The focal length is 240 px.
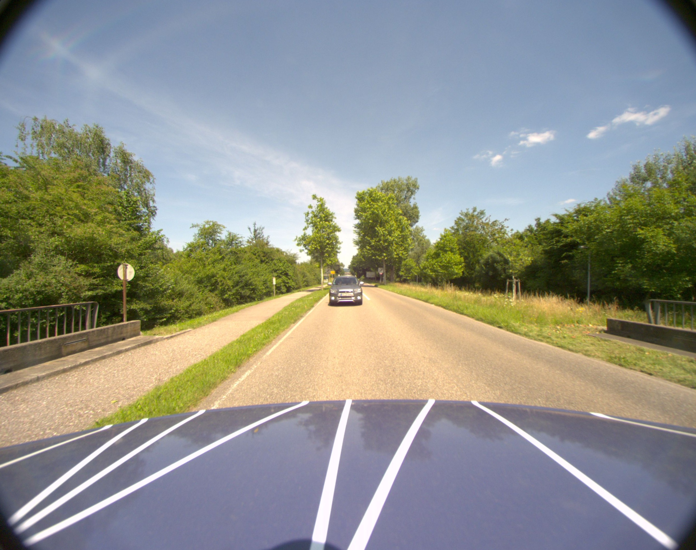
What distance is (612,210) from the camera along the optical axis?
1415 cm

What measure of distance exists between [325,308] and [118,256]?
8259 mm

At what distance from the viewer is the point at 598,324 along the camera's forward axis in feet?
28.4

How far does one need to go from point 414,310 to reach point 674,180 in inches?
617

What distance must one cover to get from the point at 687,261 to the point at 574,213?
8800 mm

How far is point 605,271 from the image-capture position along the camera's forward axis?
15025 millimetres

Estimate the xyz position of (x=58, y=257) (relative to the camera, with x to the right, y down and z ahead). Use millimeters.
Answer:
(-7947, -548, 6670)

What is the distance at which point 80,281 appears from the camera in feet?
23.2

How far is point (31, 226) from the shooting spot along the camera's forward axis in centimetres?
715

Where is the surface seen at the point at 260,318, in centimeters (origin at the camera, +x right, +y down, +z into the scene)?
(-399, 185, 1103)

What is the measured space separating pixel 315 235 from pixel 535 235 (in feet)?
98.8

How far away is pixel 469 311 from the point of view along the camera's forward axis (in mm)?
10032

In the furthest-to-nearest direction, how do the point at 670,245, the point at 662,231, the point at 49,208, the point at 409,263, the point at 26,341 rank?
the point at 409,263, the point at 662,231, the point at 670,245, the point at 49,208, the point at 26,341

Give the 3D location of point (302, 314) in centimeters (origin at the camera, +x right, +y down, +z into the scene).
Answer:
(-206, 162, 1074)

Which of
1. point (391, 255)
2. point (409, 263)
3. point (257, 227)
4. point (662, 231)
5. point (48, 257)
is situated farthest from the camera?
point (409, 263)

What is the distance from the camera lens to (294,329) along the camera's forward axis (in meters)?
8.01

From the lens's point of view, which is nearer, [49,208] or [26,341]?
[26,341]

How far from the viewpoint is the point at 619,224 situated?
46.0 feet

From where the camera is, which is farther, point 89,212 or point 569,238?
point 569,238

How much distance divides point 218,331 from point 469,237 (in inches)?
1810

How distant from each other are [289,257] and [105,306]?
85.0 ft

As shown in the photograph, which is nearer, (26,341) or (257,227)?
(26,341)

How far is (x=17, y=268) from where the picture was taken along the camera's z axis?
255 inches
